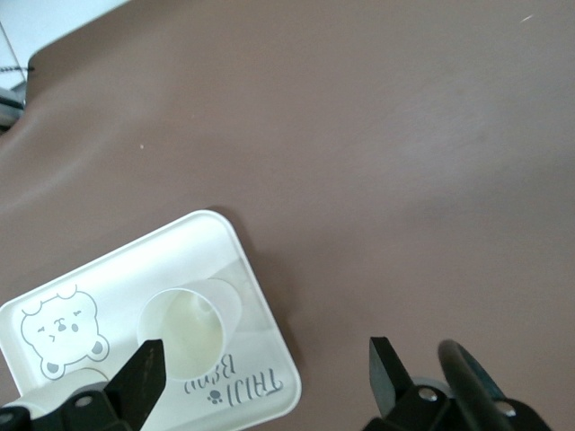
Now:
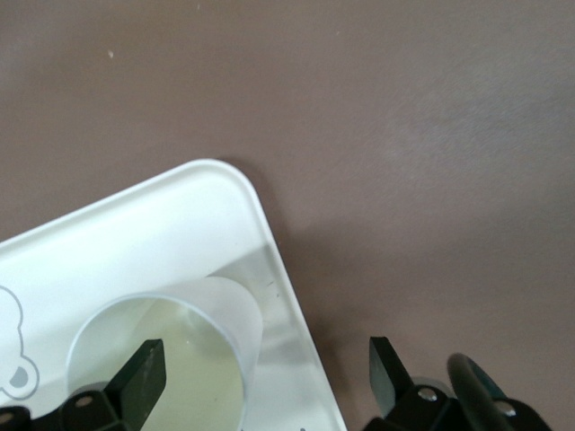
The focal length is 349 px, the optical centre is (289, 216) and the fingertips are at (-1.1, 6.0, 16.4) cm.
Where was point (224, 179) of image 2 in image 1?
[214, 220]
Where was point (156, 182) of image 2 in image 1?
[173, 225]
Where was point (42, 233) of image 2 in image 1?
[108, 258]
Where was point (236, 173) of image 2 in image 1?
[220, 217]
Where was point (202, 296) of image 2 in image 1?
[203, 289]
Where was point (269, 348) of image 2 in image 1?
[246, 320]
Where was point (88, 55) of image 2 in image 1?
[128, 147]
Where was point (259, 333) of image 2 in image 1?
[238, 310]
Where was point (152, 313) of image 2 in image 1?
[177, 300]
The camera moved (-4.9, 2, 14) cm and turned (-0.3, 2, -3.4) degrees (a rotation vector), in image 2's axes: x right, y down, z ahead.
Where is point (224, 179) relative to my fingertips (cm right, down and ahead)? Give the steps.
Match in image 1: (214, 220)
Lens distortion: small
With the camera's turn undone = (214, 220) rotated by (0.3, -2, 3.4) degrees = (201, 213)
Parallax in y = 213 - 179 = 34 px
Pixels from centre = 213 - 216 = -3 px
Depth = (focal length × move down - pixels from centre × move ahead) / parallax = (349 × 2 - (-3) × 14) / 34 = (698 - (-42)) / 34 = 740 / 34 = 21.8 cm
Right of the camera = (x - centre x) × depth / focal length = (224 - 289) × 21.8 / 349 = -4.1 cm
Down from the camera = (y - centre y) × depth / focal length = (179 - 216) × 21.8 / 349 = -2.3 cm
Offset = (right, down, depth) - fingertips = (-4.1, -2.3, 21.8) - (-1.1, 6.0, 16.4) = (-3.0, -8.3, 5.4) cm
If I closed now, would that point be between the fingertips? no
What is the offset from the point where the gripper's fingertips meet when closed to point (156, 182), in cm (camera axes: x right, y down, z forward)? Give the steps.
Match in image 1: (173, 225)
Lens distortion: small
With the camera's turn undone = (173, 225) rotated by (0.3, -2, 3.4) degrees = (159, 216)
Parallax in y = 216 - 182 = 34 px
Pixels from centre = 216 - 216 = 0 px
Depth = (focal length × move down - pixels from centre × move ahead) / parallax = (349 × 2 - 0 × 14) / 34 = (698 - 0) / 34 = 698 / 34 = 20.5 cm
Right of the camera = (x - centre x) × depth / focal length = (156 - 289) × 20.5 / 349 = -7.8 cm
Down from the camera = (y - centre y) × depth / focal length = (182 - 216) × 20.5 / 349 = -2.0 cm
Offset = (right, down, depth) - fingertips = (-7.8, -2.0, 20.5) - (-1.1, 6.0, 16.4) = (-6.7, -8.0, 4.1) cm
If I closed now, would that point be between the fingertips? no
